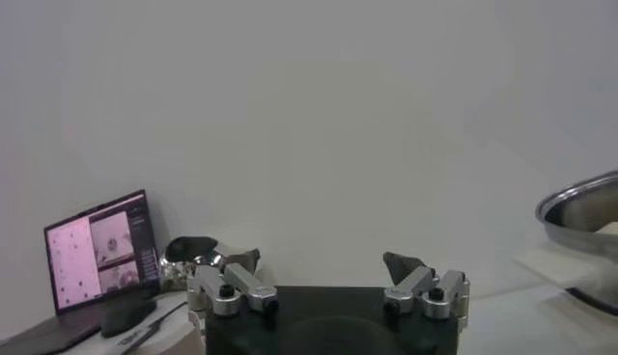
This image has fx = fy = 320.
### What's the range from the camera to the laptop near (x=99, y=253)? Roughly is fine. Say it as you would aloud.
Eight hundred sixty-three millimetres

### Is the surface at (x=456, y=254) in excess of 300 millimetres from the lens? Yes or no?
Yes

### how far away is the surface at (x=183, y=114) from the camera in this shot
Roughly is fine. Say it as you would aloud.
Eight hundred six millimetres

### Does the camera see the surface at (x=314, y=150) from a shorter distance than the surface at (x=115, y=26)? Yes or no?
Yes

### How far from the laptop near (x=99, y=253) is the surface at (x=314, y=150)? Roughly is fine. Say it as you would aloud.
Six hundred fifty-nine millimetres

### What's the distance to the surface at (x=202, y=111) from the camera position? Roughly is fine. Say it as you would aloud.
Seven hundred ninety-two millimetres

### Please tell me the depth of the surface at (x=574, y=303) as seen from the camera. Roughly is fine. Say it as you would aloud.
Three hundred eleven millimetres

